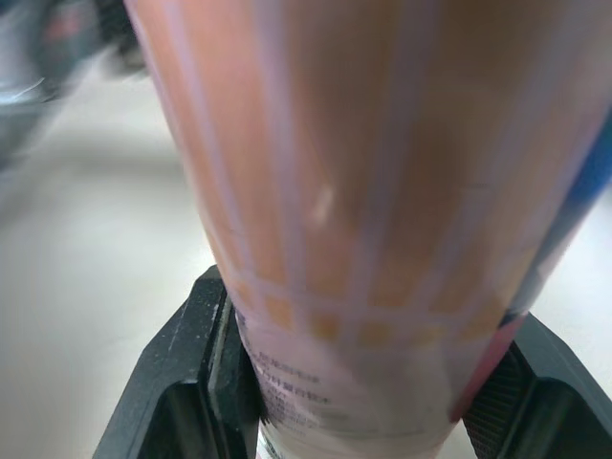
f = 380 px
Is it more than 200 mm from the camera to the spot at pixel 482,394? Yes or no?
no

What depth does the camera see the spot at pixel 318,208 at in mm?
approx. 47 mm

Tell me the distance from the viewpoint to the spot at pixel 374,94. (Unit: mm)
approx. 39 mm

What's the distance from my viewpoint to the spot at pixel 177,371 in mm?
approx. 56 mm

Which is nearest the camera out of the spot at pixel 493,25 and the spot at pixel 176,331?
the spot at pixel 493,25

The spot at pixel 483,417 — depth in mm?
approx. 65 mm

